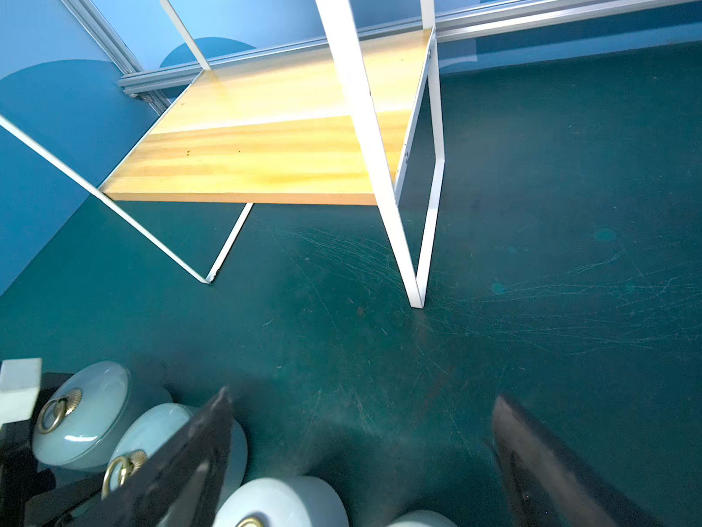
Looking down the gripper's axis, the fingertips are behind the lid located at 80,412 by 10.2 cm.
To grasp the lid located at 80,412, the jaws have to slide left.
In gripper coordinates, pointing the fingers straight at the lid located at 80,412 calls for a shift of 23.5 cm to the left and 13.7 cm down.
